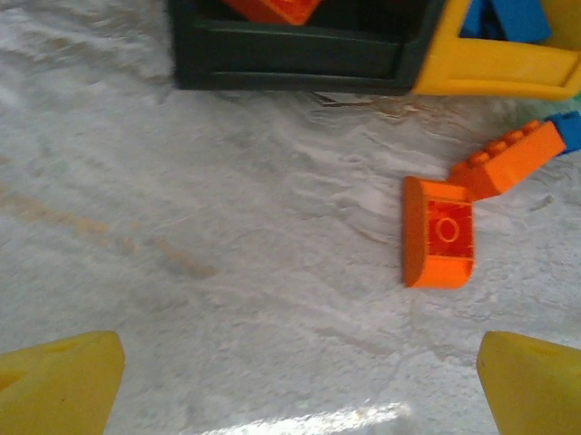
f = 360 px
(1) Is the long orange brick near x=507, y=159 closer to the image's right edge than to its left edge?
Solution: yes
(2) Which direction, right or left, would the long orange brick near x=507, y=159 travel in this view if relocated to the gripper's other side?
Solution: left
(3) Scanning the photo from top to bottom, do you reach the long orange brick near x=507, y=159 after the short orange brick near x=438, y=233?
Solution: no
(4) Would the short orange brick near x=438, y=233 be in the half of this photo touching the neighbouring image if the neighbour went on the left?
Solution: no
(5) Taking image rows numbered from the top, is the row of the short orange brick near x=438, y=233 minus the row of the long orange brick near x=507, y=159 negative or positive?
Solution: positive
